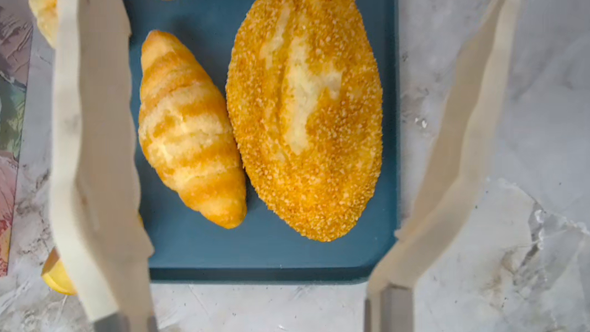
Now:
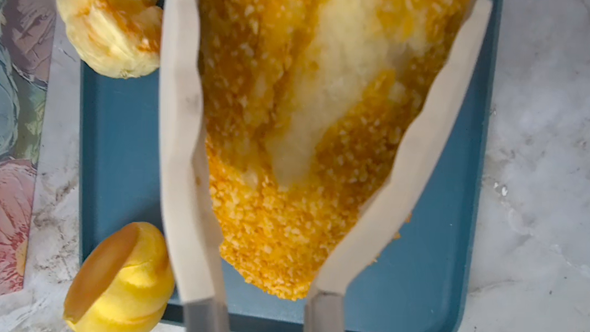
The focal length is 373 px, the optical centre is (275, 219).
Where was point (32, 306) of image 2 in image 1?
[16, 290]
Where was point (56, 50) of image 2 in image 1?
[34, 56]
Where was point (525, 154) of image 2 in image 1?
[437, 90]
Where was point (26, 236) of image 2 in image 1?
[10, 224]
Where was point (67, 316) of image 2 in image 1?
[44, 273]
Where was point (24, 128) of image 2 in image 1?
[6, 123]
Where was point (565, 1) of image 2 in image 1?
out of view
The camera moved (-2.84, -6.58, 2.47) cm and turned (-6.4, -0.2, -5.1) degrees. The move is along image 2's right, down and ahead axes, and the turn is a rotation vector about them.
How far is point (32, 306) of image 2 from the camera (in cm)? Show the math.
Same point in image 1: (16, 290)
Lens distortion: small, but non-square pixels can throw off triangulation
Estimated depth ≈ 30.9 cm
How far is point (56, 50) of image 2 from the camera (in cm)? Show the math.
Same point in image 1: (34, 56)
Lens distortion: small, but non-square pixels can throw off triangulation
Estimated depth ≈ 28.6 cm
